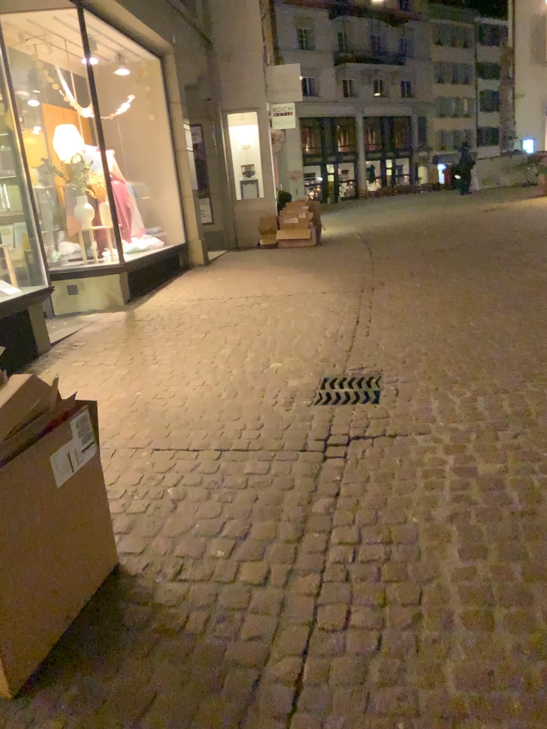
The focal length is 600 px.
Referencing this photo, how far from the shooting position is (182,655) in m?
1.74

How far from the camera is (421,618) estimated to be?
1741mm

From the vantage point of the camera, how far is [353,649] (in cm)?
168

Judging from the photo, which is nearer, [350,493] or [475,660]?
[475,660]

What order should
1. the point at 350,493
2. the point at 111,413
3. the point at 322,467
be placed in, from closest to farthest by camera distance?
the point at 350,493, the point at 322,467, the point at 111,413

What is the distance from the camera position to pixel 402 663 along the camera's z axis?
160 cm

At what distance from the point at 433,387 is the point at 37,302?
297 cm

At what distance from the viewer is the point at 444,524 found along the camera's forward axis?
2135mm

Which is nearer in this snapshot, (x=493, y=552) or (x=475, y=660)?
(x=475, y=660)

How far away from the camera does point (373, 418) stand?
306cm

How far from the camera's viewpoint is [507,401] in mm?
2982

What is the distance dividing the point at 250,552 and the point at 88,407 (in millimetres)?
771

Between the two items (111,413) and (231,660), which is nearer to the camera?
(231,660)

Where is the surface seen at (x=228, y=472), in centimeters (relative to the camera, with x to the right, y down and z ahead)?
(-20, 52, 270)

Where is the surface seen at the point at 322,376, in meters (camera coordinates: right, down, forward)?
(0.31, 0.12, 3.73)

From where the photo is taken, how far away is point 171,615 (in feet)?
6.21

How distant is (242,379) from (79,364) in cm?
133

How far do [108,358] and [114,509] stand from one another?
217cm

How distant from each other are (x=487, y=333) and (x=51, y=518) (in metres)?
3.19

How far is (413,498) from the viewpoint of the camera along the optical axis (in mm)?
2326

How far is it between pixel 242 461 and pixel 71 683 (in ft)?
4.15

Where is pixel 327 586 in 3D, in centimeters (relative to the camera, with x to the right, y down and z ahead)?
(18, 74, 195)

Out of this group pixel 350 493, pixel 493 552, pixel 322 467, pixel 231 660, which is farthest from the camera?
pixel 322 467
